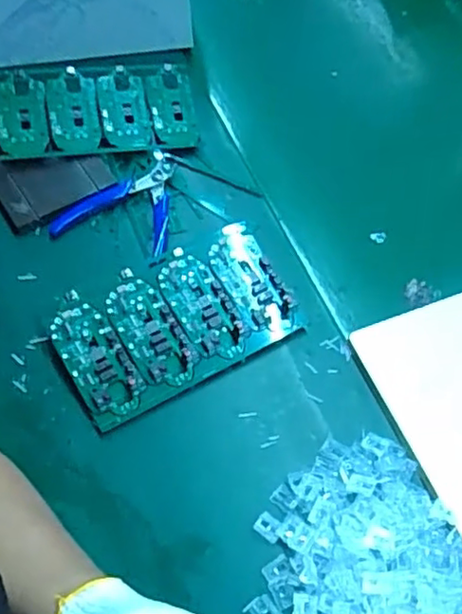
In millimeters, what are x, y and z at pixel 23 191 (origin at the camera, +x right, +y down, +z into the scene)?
(-178, -97, 582)

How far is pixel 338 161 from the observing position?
0.957 meters

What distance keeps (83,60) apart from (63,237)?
0.202 metres

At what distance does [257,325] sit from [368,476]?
150mm

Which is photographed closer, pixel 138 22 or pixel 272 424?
pixel 272 424

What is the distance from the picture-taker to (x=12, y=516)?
397 millimetres

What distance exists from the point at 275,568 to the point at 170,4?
0.524m

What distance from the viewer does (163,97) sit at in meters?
0.634

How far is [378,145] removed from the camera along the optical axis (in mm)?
935

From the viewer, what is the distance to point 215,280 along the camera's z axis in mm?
530

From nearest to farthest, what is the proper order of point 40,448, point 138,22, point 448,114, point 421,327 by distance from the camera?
point 40,448 → point 421,327 → point 138,22 → point 448,114

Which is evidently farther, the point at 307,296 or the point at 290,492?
the point at 307,296

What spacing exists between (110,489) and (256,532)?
0.112 metres

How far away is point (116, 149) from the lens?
61.0 cm

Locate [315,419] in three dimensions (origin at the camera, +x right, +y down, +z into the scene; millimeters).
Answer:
(67, 90, 491)

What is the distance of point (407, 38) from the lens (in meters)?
0.836

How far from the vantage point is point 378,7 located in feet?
2.594

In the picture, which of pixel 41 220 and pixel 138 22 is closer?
pixel 41 220

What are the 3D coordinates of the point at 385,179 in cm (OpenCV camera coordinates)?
(24.0, -19.5, 97.8)

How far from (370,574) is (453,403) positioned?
17.3cm

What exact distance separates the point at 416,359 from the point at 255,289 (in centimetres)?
14.8

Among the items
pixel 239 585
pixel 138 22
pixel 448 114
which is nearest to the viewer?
pixel 239 585

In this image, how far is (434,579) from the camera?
406mm
